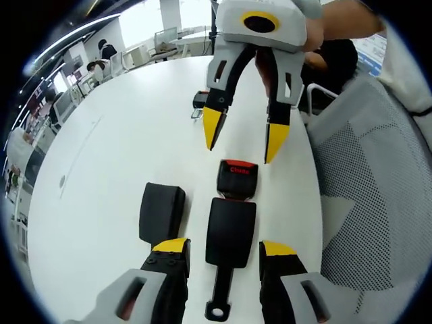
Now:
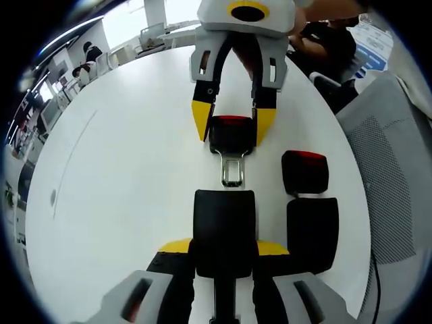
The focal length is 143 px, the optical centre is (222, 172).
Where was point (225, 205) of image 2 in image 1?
[157, 193]
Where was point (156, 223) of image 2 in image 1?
[127, 203]
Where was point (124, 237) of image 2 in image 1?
[107, 210]
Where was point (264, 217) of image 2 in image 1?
[193, 210]
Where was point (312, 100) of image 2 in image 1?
hidden
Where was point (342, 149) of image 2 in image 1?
[297, 162]
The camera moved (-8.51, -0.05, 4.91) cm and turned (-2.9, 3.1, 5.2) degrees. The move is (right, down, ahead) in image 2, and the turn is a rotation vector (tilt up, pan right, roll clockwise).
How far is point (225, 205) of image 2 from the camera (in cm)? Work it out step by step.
Same point in image 1: (157, 193)
Lens distortion: too large to triangulate
Depth ≈ 10.3 cm
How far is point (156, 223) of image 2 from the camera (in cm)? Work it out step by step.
Same point in image 1: (127, 203)
Lens distortion: too large to triangulate
Depth ≈ 12.8 cm
